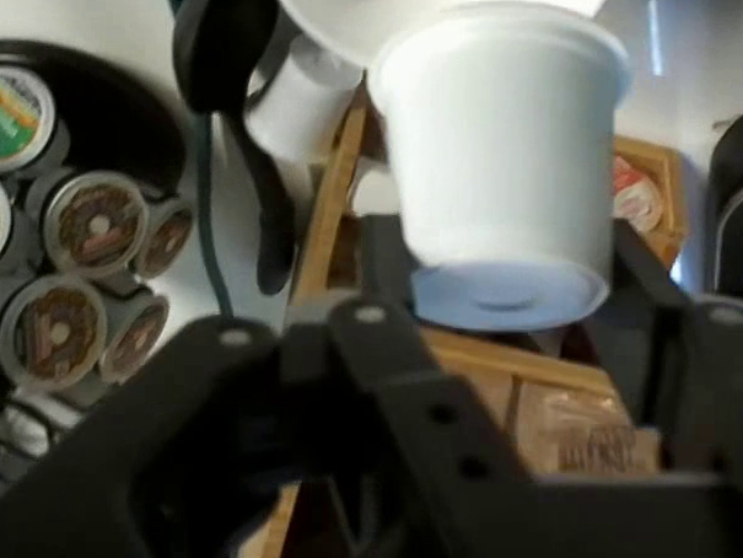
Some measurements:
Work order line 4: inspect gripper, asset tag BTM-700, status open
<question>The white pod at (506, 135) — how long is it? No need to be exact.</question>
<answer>About 6 cm.</answer>
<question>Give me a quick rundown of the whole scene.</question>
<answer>A dark gripper is holding a white cup-shaped pod over a light counter. A group of coffee pods sits on the left, next to a black utensil and a dark green cord. A wooden organizer with packets and other small items is underneath.</answer>
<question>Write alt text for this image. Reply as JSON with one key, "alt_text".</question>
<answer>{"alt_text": "Wrist camera view of a dark gripper holding a white pod above a cluttered counter with coffee pods and a wooden organizer"}</answer>
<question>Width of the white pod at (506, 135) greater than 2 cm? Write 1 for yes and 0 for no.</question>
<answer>1</answer>
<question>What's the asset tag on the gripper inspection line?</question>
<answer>BTM-700</answer>
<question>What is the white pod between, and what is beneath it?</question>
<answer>It's between the dark gripper fingers, with a wooden organizer beneath it.</answer>
